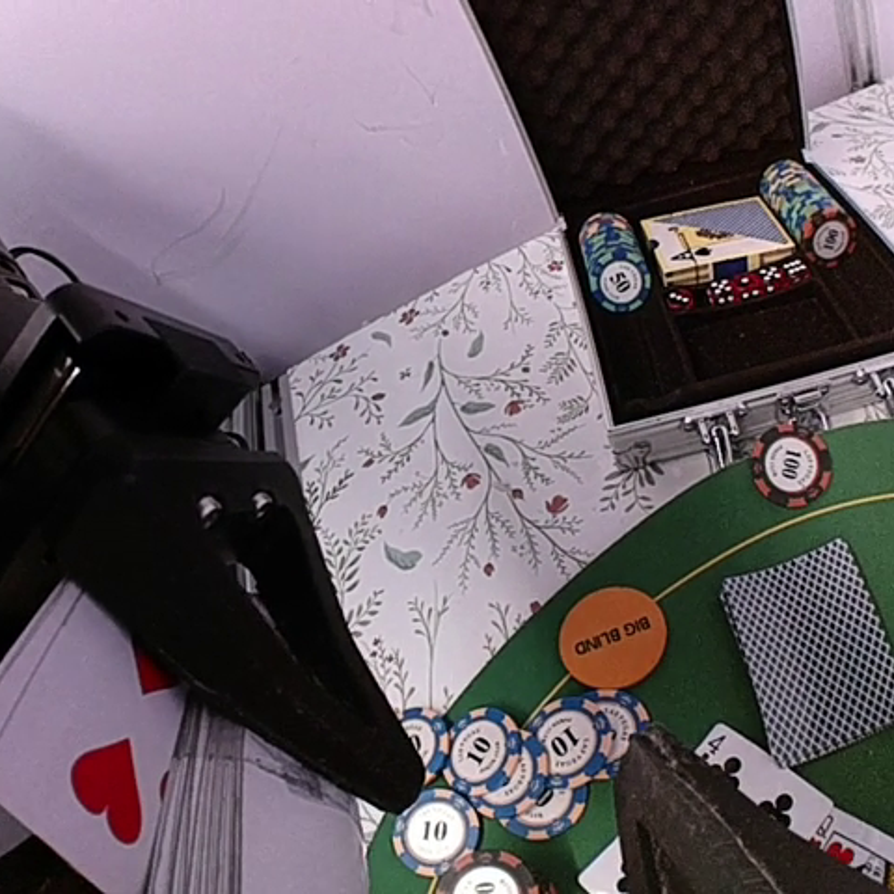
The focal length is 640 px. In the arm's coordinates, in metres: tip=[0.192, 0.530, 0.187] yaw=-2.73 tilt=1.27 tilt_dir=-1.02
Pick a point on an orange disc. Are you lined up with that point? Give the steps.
Orange disc: pixel (617, 632)
Spot straight below the gripper: (591, 862)
Error right in the image ≈ 0.028 m
Error up in the image ≈ 0.097 m
Image right, in the arm's axes = (cos(yaw), sin(yaw)) = (cos(-2.73), sin(-2.73)) = (-0.916, -0.400)
Image up, in the arm's axes = (-sin(yaw), cos(yaw)) = (0.400, -0.916)
Move = error right × image right + error up × image up = 0.028 × (-0.916, -0.400) + 0.097 × (0.400, -0.916) = (0.013, -0.100) m
Goal = tip + move = (0.192, 0.530) + (0.013, -0.100) = (0.205, 0.430) m
Length of the move = √(0.013² + (-0.100)²) = 0.101 m
Lined up (within 0.02 m)? 0.101 ≥ 0.02, so no
